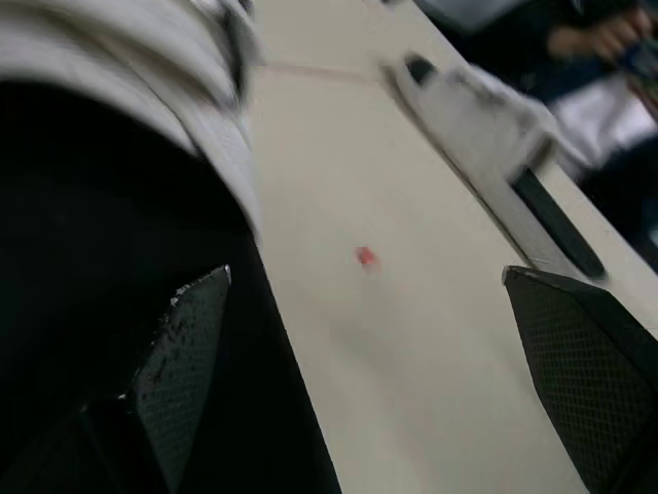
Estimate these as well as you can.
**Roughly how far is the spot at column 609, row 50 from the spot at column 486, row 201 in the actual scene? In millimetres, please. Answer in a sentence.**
The distance of the spot at column 609, row 50 from the spot at column 486, row 201 is about 752 millimetres.

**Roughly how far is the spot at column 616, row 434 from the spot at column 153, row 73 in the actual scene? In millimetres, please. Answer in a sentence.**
The distance of the spot at column 616, row 434 from the spot at column 153, row 73 is about 112 millimetres.

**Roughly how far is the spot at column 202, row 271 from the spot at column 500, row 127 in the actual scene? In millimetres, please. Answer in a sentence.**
The distance of the spot at column 202, row 271 from the spot at column 500, row 127 is about 298 millimetres.

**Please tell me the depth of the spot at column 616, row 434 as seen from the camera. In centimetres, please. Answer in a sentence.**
Along the camera's viewing axis, the spot at column 616, row 434 is 6.2 centimetres out.

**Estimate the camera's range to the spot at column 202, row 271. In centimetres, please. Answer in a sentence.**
The distance between the lens and the spot at column 202, row 271 is 9.9 centimetres.

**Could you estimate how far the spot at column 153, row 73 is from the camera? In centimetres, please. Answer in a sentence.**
The spot at column 153, row 73 has a depth from the camera of 9.0 centimetres.

